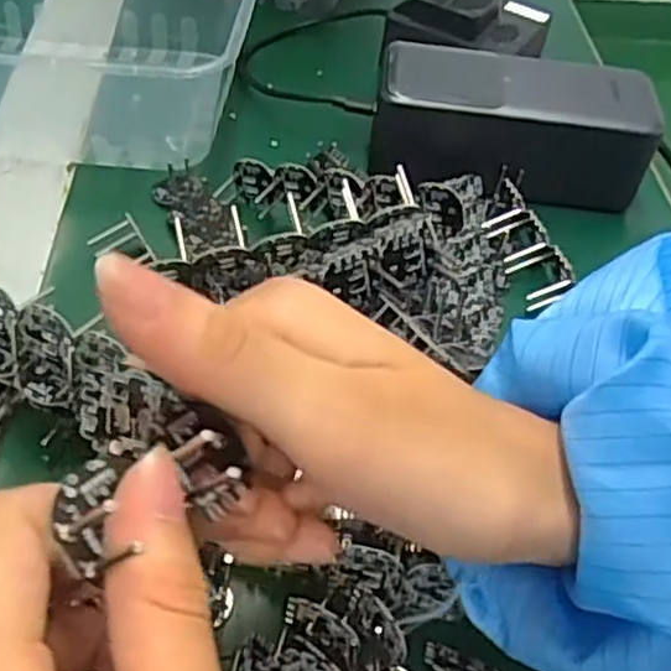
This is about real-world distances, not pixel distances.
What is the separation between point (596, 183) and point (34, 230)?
0.26m

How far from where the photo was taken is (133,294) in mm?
155

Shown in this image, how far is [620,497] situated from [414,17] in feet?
1.14

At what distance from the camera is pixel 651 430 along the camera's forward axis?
0.580ft

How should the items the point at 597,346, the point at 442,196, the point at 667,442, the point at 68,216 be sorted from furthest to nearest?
1. the point at 68,216
2. the point at 442,196
3. the point at 597,346
4. the point at 667,442

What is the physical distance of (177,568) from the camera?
0.463 feet

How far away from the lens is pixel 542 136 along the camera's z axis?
1.247ft

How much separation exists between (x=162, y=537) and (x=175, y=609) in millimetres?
13

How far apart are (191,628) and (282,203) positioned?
266mm

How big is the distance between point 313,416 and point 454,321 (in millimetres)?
164

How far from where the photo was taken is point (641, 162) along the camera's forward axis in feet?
1.28

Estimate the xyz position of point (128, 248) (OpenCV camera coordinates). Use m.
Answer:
(-0.089, -0.037, 0.350)

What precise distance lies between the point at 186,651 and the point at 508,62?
0.34 metres

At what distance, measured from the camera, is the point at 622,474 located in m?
0.18

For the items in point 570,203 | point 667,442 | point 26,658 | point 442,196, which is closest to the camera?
point 26,658

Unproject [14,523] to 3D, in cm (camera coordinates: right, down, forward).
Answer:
(-5.4, 3.1, 13.8)

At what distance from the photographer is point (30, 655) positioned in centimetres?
12.0

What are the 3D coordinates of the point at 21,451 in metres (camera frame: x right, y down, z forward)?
(-0.108, 0.040, 0.283)

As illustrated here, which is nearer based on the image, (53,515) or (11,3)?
(53,515)

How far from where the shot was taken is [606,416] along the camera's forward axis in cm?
17.9

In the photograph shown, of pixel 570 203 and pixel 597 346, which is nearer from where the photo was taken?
pixel 597 346

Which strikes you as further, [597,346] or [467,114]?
[467,114]

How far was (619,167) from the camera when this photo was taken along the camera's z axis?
0.39 meters
